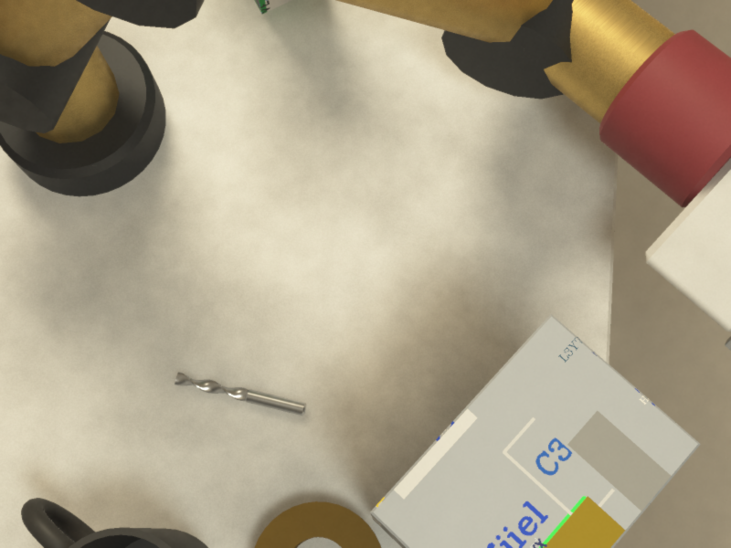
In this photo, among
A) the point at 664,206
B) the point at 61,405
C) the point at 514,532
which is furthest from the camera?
the point at 664,206

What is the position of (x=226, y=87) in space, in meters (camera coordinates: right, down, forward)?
(-0.080, -0.108, 0.548)

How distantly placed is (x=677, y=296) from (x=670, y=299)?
0.011 meters

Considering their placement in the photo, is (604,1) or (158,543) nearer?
(158,543)

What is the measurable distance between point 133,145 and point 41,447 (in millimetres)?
166

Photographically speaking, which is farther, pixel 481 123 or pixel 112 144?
pixel 481 123

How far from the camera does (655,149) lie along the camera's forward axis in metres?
0.423

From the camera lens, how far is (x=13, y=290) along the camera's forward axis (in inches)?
20.36

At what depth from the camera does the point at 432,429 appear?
494 mm

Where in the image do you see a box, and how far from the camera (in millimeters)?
(540,458), 318 millimeters

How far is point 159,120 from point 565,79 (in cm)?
22.1

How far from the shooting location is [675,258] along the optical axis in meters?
0.423

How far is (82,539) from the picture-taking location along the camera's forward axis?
40.1cm

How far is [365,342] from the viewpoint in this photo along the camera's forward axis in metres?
0.507

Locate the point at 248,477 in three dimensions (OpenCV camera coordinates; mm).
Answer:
(-60, 105, 489)

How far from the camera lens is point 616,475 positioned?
1.039 feet

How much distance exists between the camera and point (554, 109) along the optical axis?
1.776ft

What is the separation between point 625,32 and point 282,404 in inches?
9.73
